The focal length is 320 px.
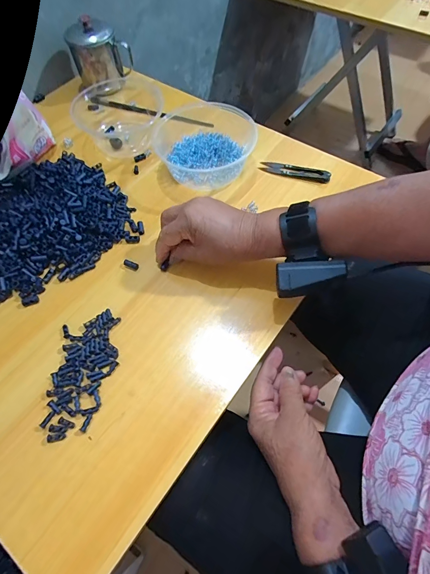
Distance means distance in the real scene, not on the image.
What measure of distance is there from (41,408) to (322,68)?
1.690 m

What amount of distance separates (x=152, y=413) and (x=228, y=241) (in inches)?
7.62

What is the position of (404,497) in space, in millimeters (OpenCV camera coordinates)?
(144, 160, 244)

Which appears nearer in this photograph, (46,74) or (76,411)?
(76,411)

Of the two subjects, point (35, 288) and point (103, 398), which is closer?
point (103, 398)

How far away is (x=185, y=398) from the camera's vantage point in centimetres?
33.2

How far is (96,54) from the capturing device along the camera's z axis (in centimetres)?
53.4

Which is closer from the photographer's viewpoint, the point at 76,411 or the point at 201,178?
the point at 76,411

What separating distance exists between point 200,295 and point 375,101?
124.7 centimetres

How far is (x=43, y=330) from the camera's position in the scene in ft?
1.213

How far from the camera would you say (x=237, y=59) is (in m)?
0.972

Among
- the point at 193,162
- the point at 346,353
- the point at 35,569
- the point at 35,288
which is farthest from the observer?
the point at 193,162

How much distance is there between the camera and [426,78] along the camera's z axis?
1.404m

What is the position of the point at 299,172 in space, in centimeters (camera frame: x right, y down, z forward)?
(12.4, -16.7, 46.9)

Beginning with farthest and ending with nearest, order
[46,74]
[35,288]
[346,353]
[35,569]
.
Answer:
[46,74] → [346,353] → [35,288] → [35,569]

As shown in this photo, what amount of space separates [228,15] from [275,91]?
372 mm

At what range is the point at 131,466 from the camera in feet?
0.980

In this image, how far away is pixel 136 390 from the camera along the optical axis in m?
0.336

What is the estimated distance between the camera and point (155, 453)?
0.304 meters

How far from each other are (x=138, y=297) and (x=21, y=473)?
0.205 meters

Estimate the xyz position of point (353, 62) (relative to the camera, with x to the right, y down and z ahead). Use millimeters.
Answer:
(404, -656, 939)

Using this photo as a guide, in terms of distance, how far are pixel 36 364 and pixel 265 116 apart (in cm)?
116.1

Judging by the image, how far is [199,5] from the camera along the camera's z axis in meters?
0.768
